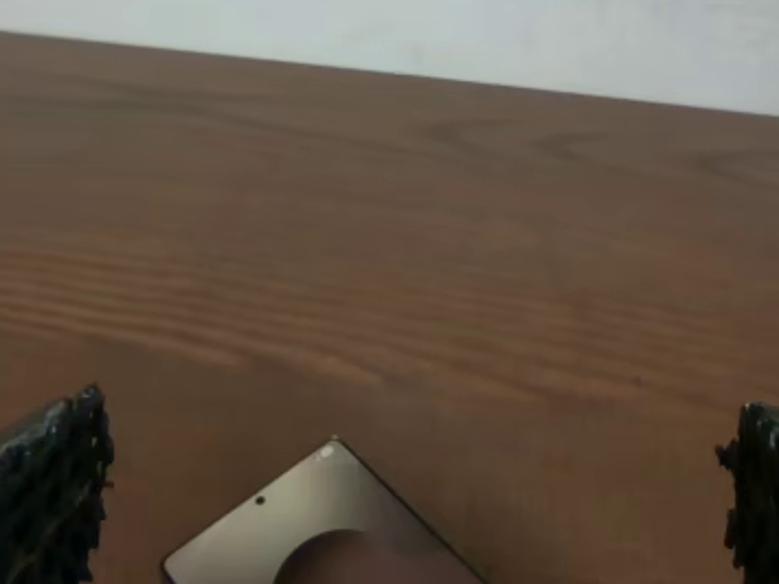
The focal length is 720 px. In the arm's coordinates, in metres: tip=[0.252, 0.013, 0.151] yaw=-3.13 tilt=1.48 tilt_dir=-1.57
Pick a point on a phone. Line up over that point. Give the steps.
Phone: at (325, 530)
Spot straight below the gripper: below the image
Error right in the image ≈ -0.024 m
Error up in the image ≈ 0.086 m
Image right, in the arm's axes = (cos(yaw), sin(yaw)) = (cos(-3.13), sin(-3.13)) = (-1.000, -0.012)
Image up, in the arm's axes = (-sin(yaw), cos(yaw)) = (0.012, -1.000)
Move = error right × image right + error up × image up = -0.024 × (-1.000, -0.012) + 0.086 × (0.012, -1.000) = (0.025, -0.086) m
New position = tip + move = (0.252, 0.013) + (0.025, -0.086) = (0.277, -0.073) m
Length of the move = √(0.025² + (-0.086)²) = 0.090 m
Lined up to begin with (within 0.02 m)? 0.090 ≥ 0.02, so no
